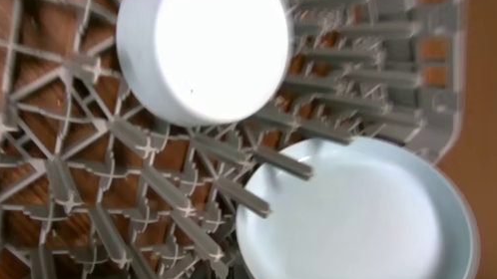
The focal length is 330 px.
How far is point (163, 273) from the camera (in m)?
0.326
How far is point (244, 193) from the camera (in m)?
0.281
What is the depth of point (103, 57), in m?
0.236
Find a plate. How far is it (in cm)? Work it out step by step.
Location: (359, 252)
Opposite edges: (238, 236), (477, 236)
Size in the image = 477 - 238 = 239 px
True size ≈ 18.4 cm
Depth = focal length × true size / size in the image = 330 × 18.4 / 239 = 25.4 cm
